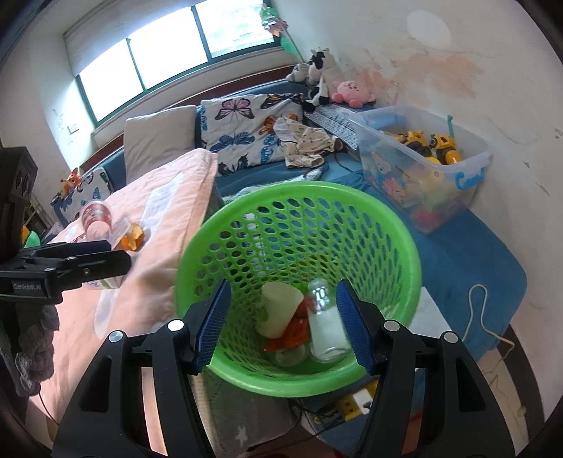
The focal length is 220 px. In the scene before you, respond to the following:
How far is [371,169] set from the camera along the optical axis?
698mm

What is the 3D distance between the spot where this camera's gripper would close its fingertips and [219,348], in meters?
0.114

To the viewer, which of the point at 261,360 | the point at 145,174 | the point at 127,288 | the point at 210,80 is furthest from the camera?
the point at 210,80

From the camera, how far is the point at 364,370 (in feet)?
0.429

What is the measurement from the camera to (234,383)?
0.450 ft

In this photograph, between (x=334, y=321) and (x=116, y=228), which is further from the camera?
(x=116, y=228)

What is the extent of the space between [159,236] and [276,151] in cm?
82.5

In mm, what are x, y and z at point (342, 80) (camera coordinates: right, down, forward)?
(315, -784, 937)

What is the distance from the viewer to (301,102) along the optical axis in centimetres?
110.2

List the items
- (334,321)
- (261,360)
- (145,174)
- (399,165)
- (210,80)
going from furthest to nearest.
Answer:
(210,80), (145,174), (399,165), (334,321), (261,360)

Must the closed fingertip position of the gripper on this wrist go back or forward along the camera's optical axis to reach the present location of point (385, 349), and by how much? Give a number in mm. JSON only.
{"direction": "back", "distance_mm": 64}

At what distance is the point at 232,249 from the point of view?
311 millimetres

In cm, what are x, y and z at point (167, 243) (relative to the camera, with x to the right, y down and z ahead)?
(-17.4, 2.4, 29.3)

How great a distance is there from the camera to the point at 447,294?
1.297ft

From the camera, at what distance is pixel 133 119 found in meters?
0.985

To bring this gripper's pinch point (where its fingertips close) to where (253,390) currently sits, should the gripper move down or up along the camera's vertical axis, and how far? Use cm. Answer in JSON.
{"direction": "down", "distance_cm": 9.0}

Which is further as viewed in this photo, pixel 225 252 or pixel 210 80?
pixel 210 80

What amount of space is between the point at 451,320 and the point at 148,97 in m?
2.346

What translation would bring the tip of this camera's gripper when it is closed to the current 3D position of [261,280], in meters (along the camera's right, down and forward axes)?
(-0.039, 0.060, 0.252)

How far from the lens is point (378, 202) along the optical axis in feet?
0.841

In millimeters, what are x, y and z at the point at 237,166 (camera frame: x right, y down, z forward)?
(-235, -309, 1069)

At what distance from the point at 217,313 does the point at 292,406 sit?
16.49 inches

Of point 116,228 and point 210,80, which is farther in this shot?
point 210,80

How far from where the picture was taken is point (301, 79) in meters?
1.086

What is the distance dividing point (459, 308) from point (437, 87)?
2.255ft

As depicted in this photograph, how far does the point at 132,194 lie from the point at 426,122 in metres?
0.996

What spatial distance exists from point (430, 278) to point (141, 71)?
2.507 meters
